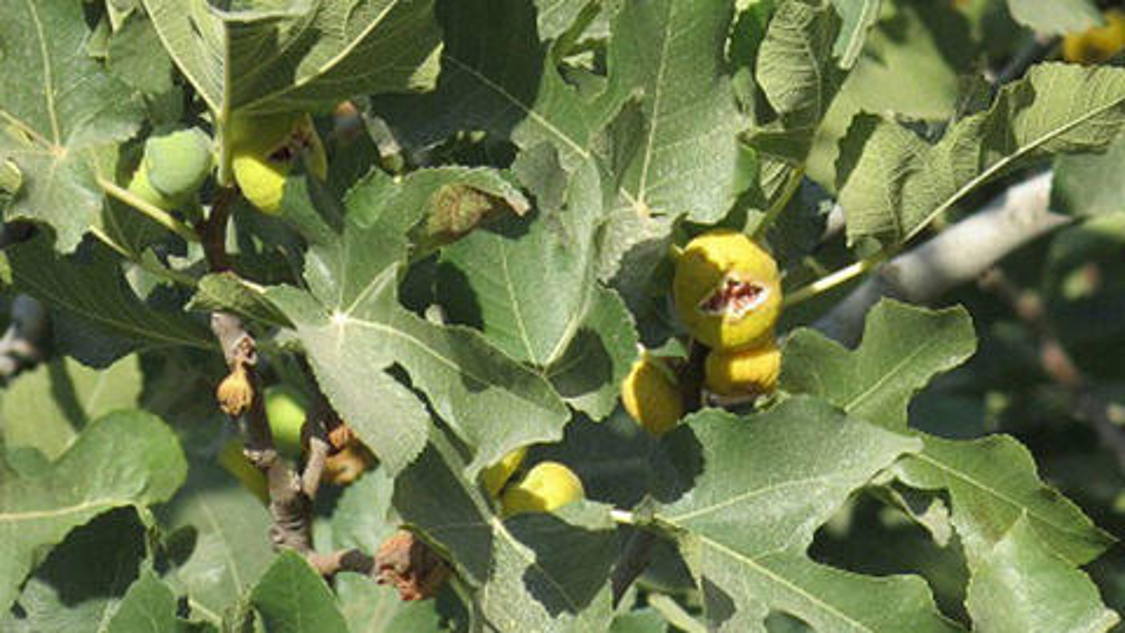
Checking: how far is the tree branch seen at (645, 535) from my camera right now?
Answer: 1.30 meters from the camera.
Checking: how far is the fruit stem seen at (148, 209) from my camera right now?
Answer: 1.23 meters from the camera.
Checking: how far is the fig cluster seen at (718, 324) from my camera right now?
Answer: 1.24 meters from the camera.
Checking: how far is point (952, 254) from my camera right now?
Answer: 1.72 meters from the camera.
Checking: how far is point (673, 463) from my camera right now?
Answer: 1.23 meters from the camera.
